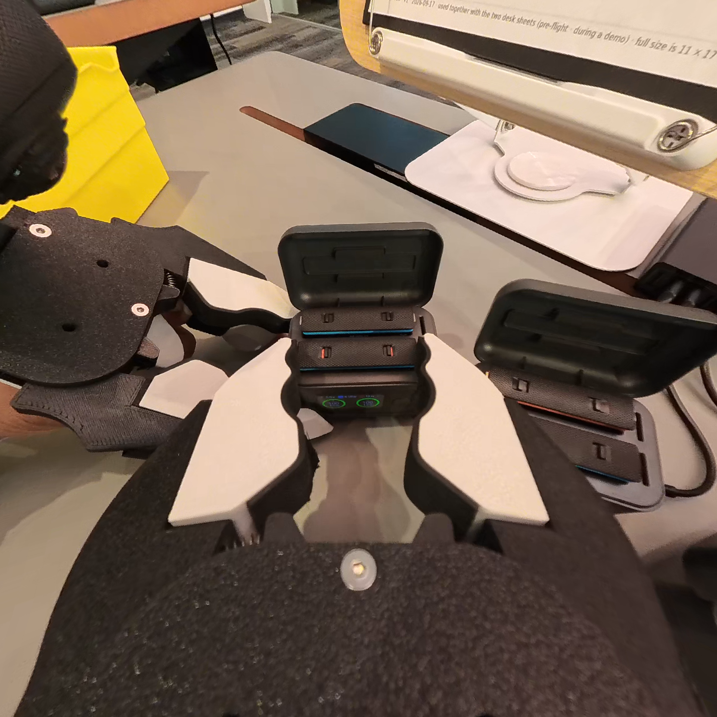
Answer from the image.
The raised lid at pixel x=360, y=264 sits 149 mm from the camera.
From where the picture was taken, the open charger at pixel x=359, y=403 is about 156 mm away.
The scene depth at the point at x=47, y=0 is 355 mm.
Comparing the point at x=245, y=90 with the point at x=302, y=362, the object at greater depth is the point at x=245, y=90.
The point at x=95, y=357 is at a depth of 109 mm.
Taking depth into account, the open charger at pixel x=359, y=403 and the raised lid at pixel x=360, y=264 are 71 mm apart.
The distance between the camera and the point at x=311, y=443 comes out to 177 mm.
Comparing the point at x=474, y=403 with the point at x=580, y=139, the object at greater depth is the point at x=580, y=139.
